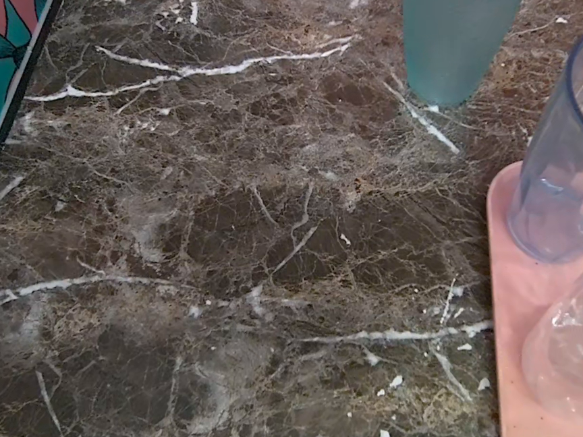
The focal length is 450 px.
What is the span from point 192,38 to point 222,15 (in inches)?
1.33

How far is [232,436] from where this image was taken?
291 millimetres

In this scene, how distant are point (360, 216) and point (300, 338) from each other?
9.1 centimetres

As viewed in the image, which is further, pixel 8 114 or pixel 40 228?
pixel 8 114

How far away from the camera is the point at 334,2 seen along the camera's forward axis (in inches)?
16.21

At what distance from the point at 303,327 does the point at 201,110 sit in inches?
7.51

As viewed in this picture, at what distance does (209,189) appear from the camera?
0.358 metres

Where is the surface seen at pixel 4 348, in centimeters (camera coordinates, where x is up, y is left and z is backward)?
(-8.3, 19.4, -33.6)

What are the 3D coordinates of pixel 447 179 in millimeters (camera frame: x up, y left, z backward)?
(28, -119, -331)

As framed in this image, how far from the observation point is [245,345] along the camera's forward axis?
12.21 inches

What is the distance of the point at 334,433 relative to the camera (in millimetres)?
281

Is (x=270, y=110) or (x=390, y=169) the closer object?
(x=390, y=169)

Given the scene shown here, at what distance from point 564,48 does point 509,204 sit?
156mm

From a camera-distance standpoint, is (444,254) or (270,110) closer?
(444,254)

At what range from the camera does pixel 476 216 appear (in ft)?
1.041

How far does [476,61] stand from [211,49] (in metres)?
0.228

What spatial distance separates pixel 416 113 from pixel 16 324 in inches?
12.87

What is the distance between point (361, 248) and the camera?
322 mm

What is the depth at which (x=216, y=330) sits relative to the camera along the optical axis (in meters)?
0.317

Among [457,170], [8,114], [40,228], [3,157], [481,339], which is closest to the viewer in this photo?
[481,339]

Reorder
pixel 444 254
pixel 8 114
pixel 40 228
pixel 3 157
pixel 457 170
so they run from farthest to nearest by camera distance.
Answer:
pixel 8 114, pixel 3 157, pixel 40 228, pixel 457 170, pixel 444 254

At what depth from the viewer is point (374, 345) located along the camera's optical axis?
0.297m

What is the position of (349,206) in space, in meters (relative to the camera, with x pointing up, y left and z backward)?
(0.009, -0.044, -0.336)
